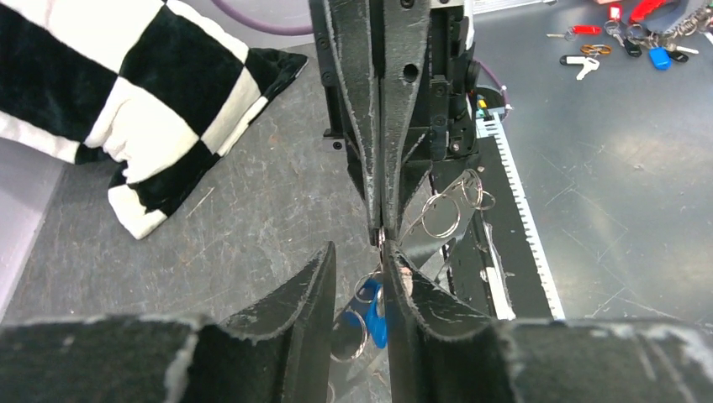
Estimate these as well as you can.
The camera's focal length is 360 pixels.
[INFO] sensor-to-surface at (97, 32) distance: 51cm
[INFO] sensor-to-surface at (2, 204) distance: 63cm
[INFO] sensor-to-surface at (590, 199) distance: 51cm
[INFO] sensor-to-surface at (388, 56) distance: 17cm
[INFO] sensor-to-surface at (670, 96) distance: 57cm
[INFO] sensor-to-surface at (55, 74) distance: 49cm
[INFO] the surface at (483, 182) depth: 55cm
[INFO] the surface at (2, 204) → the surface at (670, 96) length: 113cm
